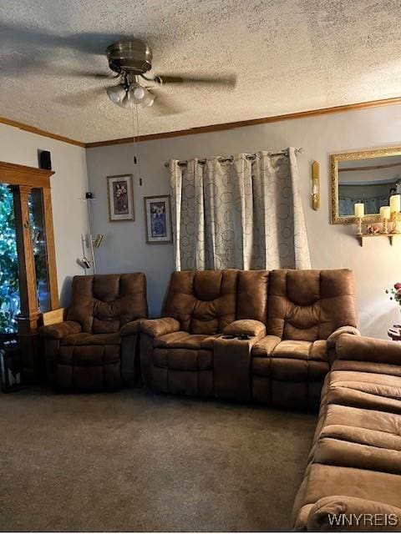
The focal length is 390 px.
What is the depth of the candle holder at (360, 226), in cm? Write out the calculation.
Opposite edges: (359, 217), (359, 235)
Actual size ≈ 16.5 cm
Size in pixels = 235 − 217 = 18 px
Distance = focal length × actual size / size in pixels = 390 × 16.5 / 18 = 357.5 cm
